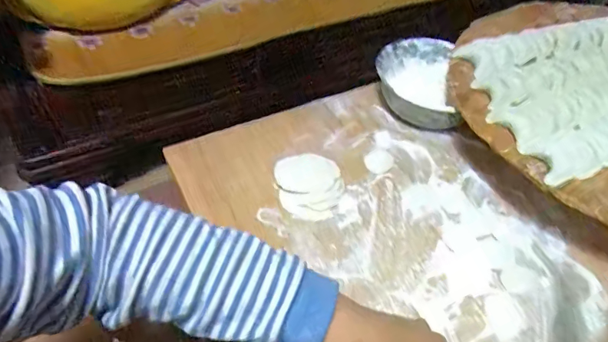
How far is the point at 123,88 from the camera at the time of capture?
959 mm

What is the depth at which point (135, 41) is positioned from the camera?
0.946 meters

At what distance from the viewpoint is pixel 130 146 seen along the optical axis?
3.483 feet

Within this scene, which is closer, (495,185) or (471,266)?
(471,266)

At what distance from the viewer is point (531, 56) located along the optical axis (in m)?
0.573

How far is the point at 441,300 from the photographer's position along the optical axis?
43.6 centimetres

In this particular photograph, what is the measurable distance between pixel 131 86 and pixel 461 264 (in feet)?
2.608

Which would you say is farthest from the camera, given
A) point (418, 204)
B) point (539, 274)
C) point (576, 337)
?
point (418, 204)

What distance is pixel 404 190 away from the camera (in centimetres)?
53.2

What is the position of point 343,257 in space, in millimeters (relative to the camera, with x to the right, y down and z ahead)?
(42, 92, 463)

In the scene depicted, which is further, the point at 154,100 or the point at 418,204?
the point at 154,100

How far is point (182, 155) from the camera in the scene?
559 millimetres

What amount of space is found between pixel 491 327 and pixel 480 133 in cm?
20.5

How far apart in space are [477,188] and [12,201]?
0.479 meters

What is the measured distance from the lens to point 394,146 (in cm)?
57.8

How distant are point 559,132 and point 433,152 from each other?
0.147 meters

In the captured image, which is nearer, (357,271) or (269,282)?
(269,282)

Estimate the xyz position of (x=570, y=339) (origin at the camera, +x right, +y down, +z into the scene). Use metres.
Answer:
(0.252, 0.159, 0.412)

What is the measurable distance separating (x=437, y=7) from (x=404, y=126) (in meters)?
0.841

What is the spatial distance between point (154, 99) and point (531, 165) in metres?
0.829

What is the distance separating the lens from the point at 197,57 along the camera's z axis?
3.242 feet

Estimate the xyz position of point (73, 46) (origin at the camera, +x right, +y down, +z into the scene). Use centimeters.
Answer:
(-49.3, -26.7, 93.3)

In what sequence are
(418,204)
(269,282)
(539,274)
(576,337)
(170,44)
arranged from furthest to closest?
(170,44), (418,204), (539,274), (576,337), (269,282)
